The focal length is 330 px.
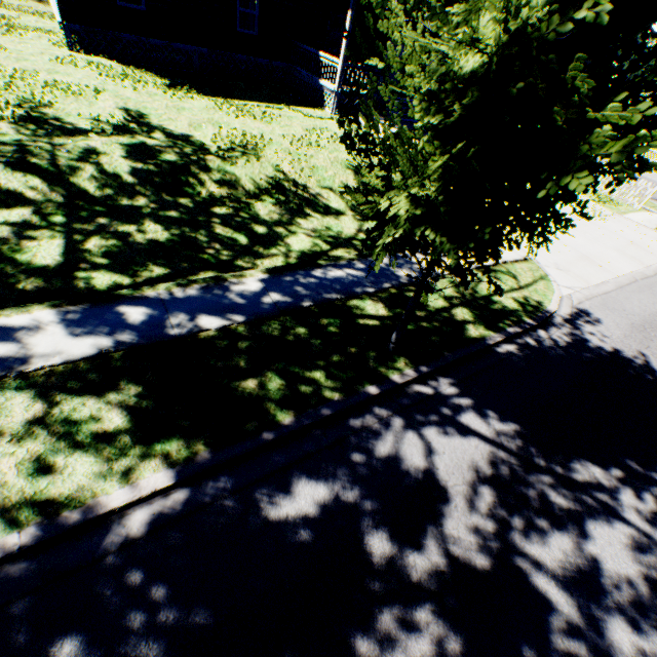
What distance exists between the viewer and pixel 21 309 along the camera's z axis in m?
4.79

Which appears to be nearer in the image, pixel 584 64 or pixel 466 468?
pixel 584 64

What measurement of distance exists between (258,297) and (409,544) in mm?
4430

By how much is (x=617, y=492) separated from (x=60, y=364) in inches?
315

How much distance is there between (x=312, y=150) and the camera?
10.8 m

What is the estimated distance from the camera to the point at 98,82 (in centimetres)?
1109

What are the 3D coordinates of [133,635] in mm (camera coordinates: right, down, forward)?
(-1660, 2623, 2803)

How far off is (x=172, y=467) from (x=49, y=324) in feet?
9.68

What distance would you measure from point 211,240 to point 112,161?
11.0 ft

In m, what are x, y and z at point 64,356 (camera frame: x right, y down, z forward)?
(-3.55, 0.38, 4.41)

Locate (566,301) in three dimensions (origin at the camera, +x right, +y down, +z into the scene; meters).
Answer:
(6.21, -0.71, 8.58)

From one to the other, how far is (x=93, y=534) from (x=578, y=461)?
6.41m

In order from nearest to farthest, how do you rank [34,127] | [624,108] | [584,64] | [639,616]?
[584,64] < [624,108] < [639,616] < [34,127]

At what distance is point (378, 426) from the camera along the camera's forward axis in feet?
15.6

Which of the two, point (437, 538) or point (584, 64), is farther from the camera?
point (437, 538)

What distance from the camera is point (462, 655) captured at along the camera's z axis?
124 inches

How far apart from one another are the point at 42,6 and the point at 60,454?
1208 inches

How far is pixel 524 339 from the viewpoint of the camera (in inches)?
278

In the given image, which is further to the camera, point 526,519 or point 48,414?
point 526,519

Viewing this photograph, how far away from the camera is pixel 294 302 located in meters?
6.19

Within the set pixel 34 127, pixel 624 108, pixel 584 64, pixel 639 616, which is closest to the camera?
pixel 584 64

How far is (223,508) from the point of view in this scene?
362 cm

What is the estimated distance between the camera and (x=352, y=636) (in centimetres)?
308
